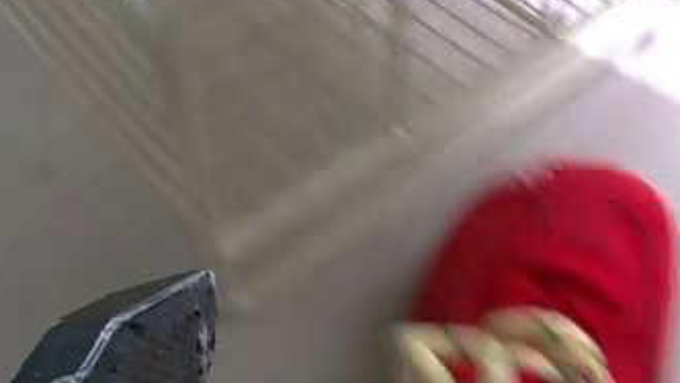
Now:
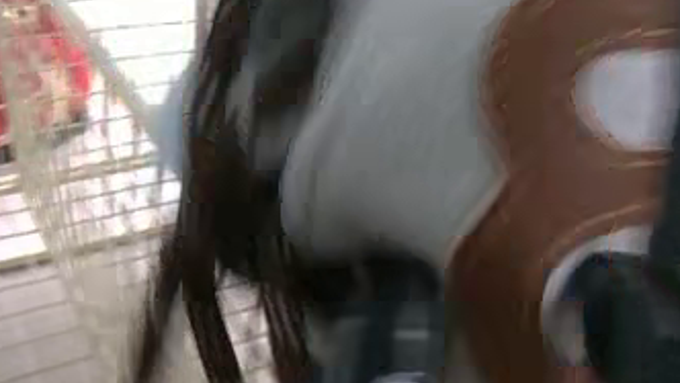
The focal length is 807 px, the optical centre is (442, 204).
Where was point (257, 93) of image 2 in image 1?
out of view
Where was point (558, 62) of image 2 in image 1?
out of view
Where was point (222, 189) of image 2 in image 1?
out of view
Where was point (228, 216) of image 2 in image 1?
out of view
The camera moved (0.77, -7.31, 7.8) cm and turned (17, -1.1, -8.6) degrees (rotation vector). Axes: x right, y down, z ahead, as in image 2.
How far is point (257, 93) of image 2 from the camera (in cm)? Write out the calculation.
In image 1: out of view, so can't triangulate
Depth ≈ 9.9 cm
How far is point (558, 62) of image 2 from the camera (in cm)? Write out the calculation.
In image 1: out of view, so can't triangulate
Depth ≈ 9.0 cm
